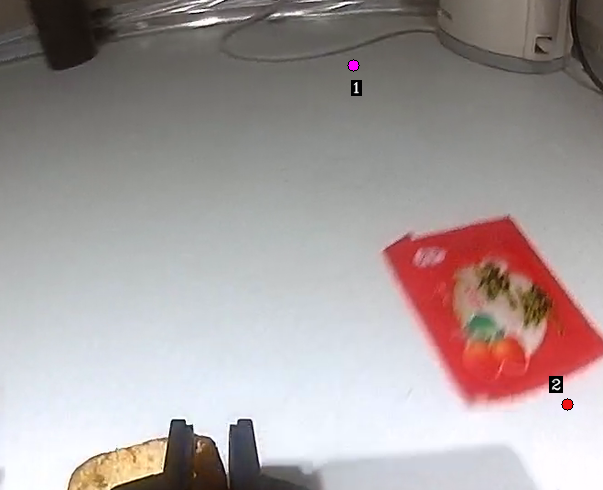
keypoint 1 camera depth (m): 0.524
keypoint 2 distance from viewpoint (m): 0.256
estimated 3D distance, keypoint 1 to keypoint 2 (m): 0.374
